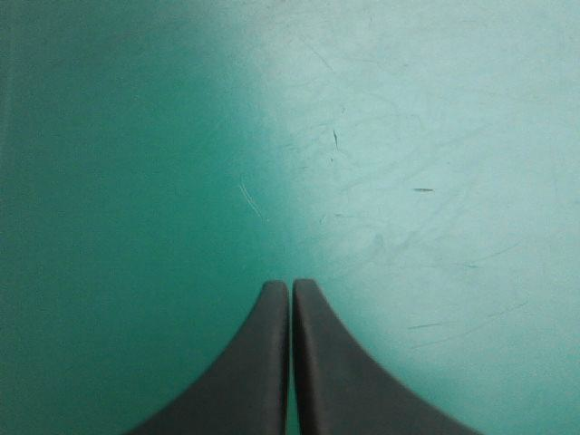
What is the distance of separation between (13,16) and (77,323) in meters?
0.178

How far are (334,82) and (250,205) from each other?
0.077 metres

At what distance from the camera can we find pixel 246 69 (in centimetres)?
23.8

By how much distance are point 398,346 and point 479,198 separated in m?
0.078

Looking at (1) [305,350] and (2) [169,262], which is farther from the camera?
(2) [169,262]

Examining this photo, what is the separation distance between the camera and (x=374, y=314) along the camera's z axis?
7.93 inches

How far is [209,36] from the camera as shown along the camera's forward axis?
0.803 ft

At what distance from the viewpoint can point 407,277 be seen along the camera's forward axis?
205 millimetres

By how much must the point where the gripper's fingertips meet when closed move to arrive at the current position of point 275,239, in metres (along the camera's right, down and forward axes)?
(-0.006, -0.010, 0.093)

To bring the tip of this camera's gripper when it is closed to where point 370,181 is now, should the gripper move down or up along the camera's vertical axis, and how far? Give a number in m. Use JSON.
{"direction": "up", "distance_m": 0.038}

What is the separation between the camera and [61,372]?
0.205m

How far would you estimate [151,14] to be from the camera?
25.1cm

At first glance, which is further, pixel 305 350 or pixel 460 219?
pixel 460 219

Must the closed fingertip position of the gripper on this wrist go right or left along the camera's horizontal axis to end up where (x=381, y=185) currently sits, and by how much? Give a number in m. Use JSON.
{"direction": "right", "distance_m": 0.045}

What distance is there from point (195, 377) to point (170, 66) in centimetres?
15.7

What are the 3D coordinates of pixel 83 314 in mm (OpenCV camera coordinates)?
(-94, 56, 211)

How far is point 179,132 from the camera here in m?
0.232

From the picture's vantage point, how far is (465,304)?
0.655 feet

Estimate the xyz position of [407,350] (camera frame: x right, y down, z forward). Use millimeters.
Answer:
(53, 68, 197)

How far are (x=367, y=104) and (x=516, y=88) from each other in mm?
73

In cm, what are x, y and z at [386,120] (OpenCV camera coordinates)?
(5.0, -3.8, 22.5)

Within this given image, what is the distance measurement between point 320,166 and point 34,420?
173mm

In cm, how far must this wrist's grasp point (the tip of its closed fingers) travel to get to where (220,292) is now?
9.6

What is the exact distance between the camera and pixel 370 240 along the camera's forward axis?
21.0cm

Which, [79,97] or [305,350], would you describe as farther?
[79,97]
